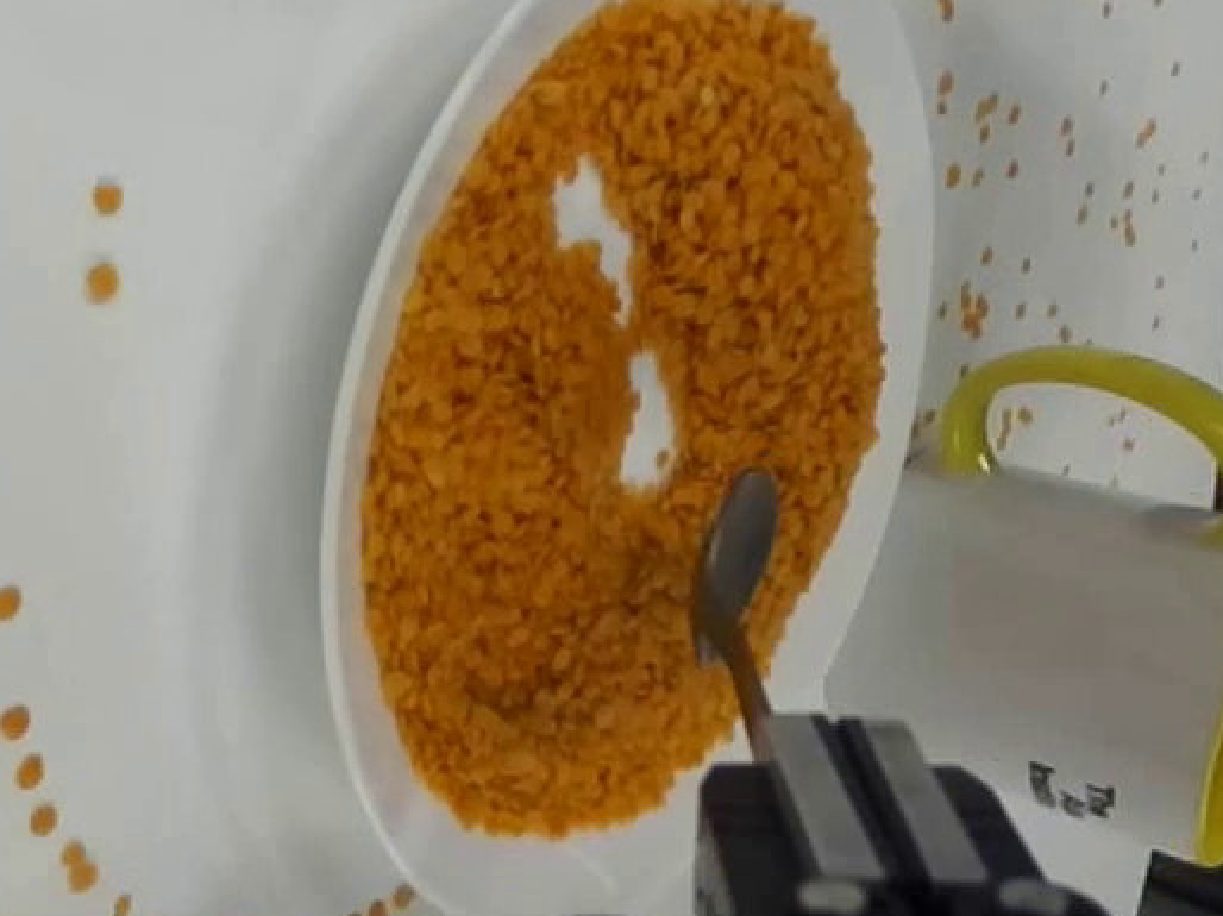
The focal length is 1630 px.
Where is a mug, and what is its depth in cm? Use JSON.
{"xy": [1086, 636], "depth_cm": 36.6}
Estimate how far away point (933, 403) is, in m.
0.416
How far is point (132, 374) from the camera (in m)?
0.211
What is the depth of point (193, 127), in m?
0.208
